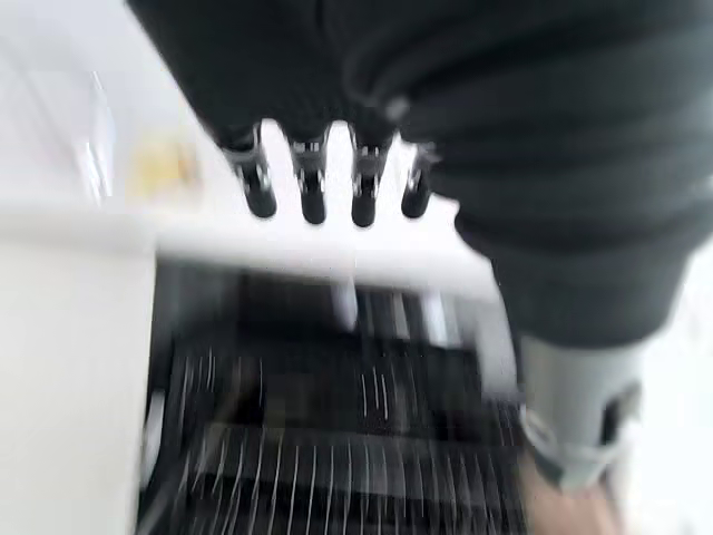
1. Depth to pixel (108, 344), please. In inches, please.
15.0
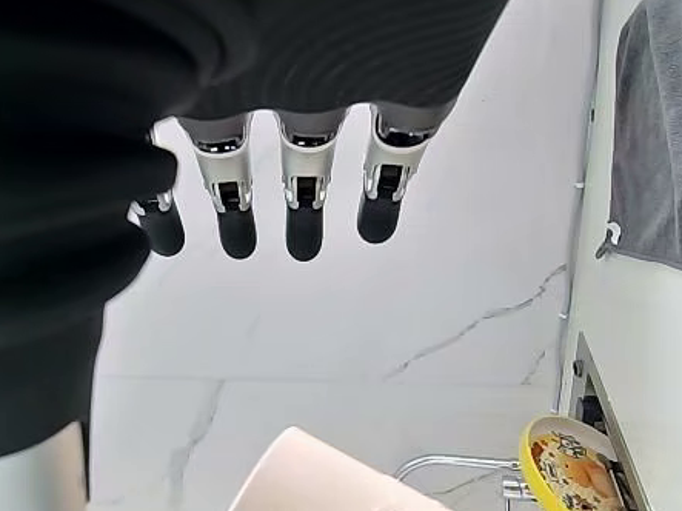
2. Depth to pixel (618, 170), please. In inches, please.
23.3
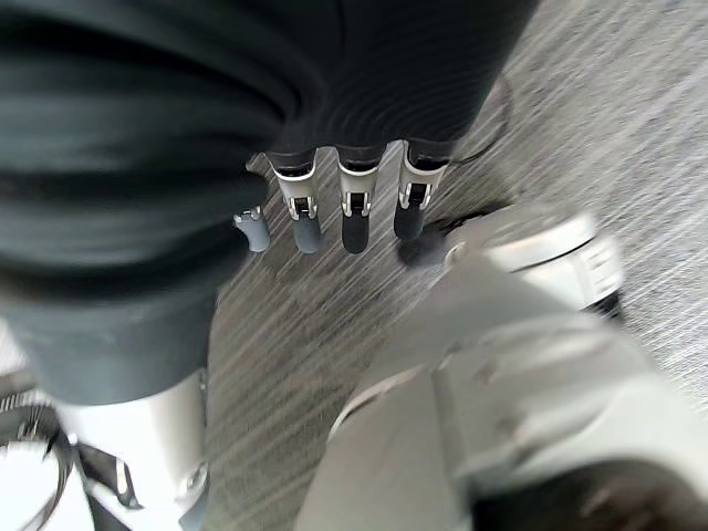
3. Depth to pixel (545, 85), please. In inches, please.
18.0
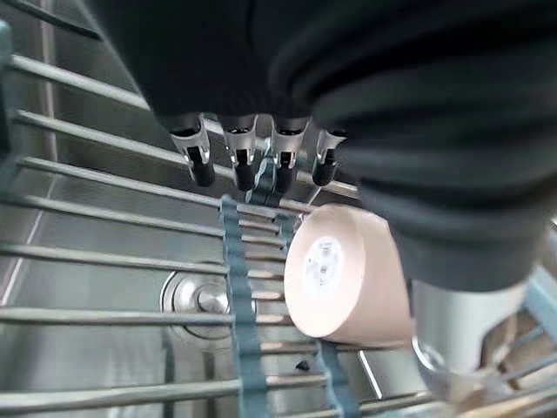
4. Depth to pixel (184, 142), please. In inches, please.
5.3
